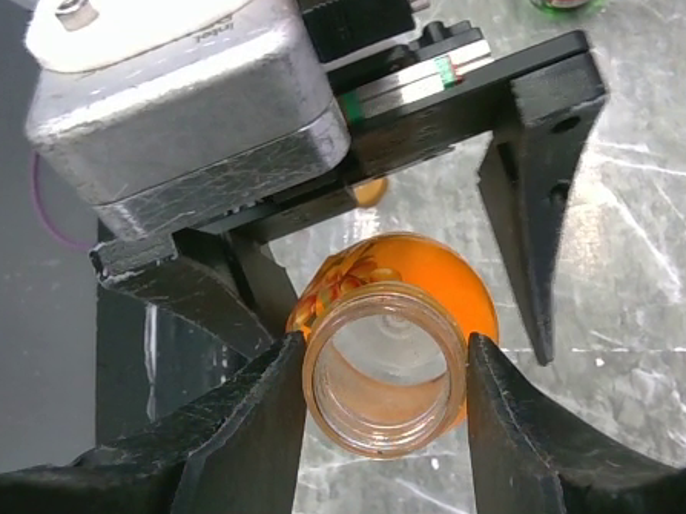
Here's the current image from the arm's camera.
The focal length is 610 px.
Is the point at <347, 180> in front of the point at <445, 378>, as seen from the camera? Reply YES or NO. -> NO
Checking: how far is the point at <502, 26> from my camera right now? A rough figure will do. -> 462 mm
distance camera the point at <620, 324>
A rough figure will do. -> 415 mm
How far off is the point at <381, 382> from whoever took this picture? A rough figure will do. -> 141 mm
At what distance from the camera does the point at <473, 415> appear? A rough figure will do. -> 124 mm
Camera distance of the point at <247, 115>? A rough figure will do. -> 93 mm
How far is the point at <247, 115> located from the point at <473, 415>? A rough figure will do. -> 75 mm
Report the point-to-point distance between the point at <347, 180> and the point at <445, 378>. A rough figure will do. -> 76 mm
